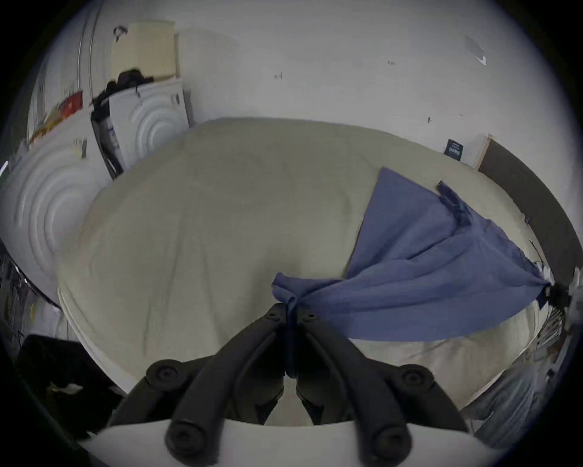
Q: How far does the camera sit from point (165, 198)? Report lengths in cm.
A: 27.8 cm
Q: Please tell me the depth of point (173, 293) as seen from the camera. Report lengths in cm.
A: 16.1 cm
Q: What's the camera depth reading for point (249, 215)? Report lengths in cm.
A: 25.0 cm
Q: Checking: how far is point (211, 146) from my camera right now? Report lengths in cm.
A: 47.1 cm
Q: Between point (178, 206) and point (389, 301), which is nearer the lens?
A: point (389, 301)
